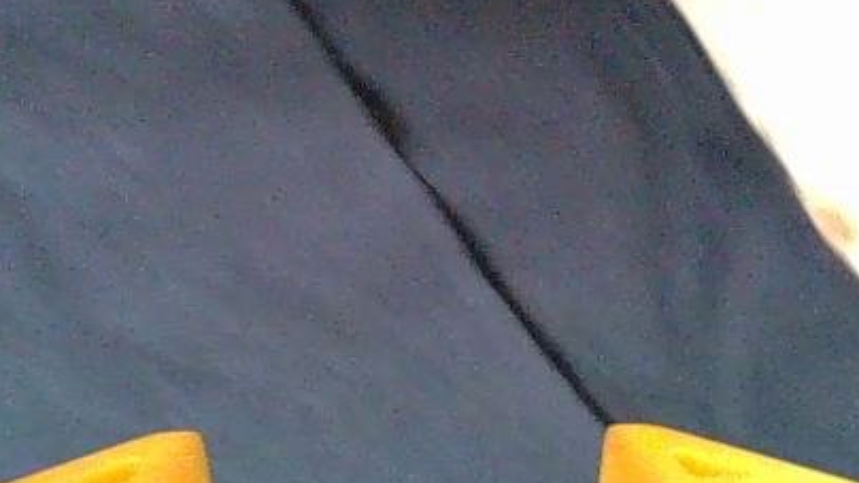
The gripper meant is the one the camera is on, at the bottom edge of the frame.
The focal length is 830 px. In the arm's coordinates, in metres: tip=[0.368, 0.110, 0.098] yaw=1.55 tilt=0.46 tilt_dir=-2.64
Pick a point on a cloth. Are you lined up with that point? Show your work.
Cloth: pixel (241, 173)
Spot straight below the gripper: (495, 305)
Gap right in the image ≈ -0.056 m
Gap up in the image ≈ 0.028 m
Image right, in the arm's axes = (cos(yaw), sin(yaw)) = (cos(1.55), sin(1.55)) = (0.021, 1.000)
Image up, in the arm's axes = (-sin(yaw), cos(yaw)) = (-1.000, 0.021)
Move = gap right * image right + gap up * image up = -0.056 * (0.021, 1.000) + 0.028 * (-1.000, 0.021) = (-0.029, -0.055) m
New position = tip + move = (0.368, 0.110) + (-0.029, -0.055) = (0.339, 0.055) m
Length of the move = sqrt((-0.029)^2 + (-0.055)^2) = 0.062 m
Lined up (within 0.02 m)? 0.062 >= 0.02, so no
